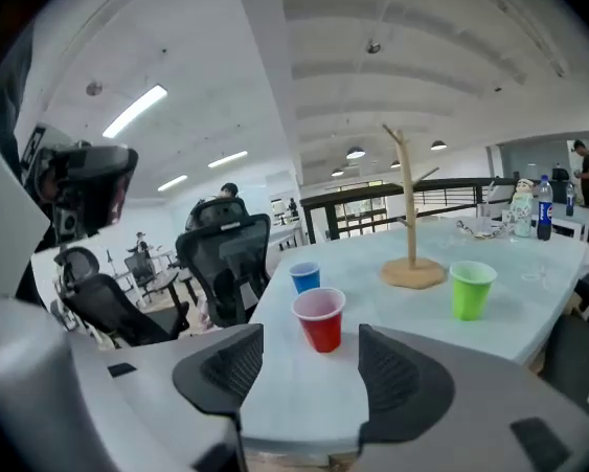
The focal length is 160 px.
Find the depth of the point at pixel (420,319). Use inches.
7.7 inches
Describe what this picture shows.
A gripper reaches over a pale table holding a wooden stand with branches and some colorful cups, in an office with black chairs and a few people in the background.
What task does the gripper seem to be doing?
Probably picking up or moving cups
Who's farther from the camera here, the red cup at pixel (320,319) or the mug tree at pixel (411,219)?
the mug tree
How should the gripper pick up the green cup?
Grip it gently around the sides so that it doesn't get crushed or tipped over.
